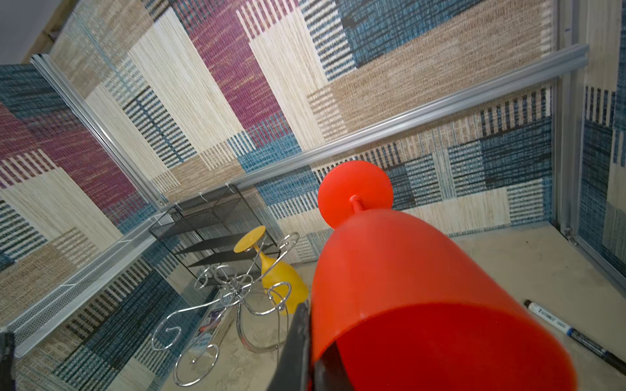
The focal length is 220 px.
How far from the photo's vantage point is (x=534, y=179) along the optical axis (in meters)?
0.536

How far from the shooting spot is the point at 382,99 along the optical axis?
0.534 metres

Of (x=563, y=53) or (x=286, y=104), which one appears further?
(x=286, y=104)

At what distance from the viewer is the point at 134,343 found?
2.336ft

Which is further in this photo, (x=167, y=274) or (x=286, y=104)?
(x=167, y=274)

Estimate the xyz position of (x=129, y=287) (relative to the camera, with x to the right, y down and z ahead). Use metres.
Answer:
(-0.604, 0.293, 0.739)

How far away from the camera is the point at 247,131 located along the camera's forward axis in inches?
25.04

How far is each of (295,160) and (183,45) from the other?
384 mm

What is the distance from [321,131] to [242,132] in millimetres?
233

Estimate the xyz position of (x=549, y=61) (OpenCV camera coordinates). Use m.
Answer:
(0.403, -0.208, 0.369)

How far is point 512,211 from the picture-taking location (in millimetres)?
585

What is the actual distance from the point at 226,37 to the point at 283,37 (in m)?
0.139

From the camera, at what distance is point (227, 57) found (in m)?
0.541

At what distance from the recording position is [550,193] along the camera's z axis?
0.541 m

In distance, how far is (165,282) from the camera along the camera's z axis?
836mm

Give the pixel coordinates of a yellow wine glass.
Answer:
[278, 271]

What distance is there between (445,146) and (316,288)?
0.594 metres

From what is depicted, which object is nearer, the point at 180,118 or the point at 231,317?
the point at 180,118
